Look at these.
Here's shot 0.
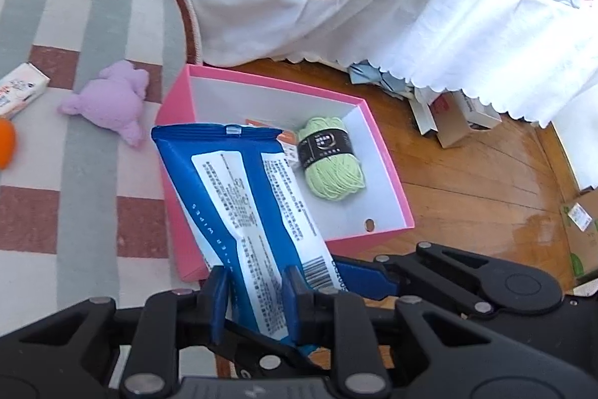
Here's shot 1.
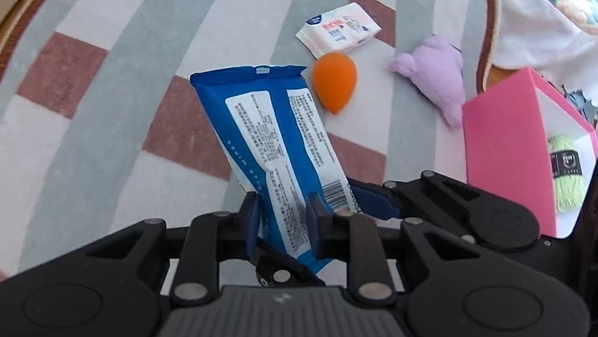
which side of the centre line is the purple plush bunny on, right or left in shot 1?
Right.
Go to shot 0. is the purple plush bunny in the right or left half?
Left.
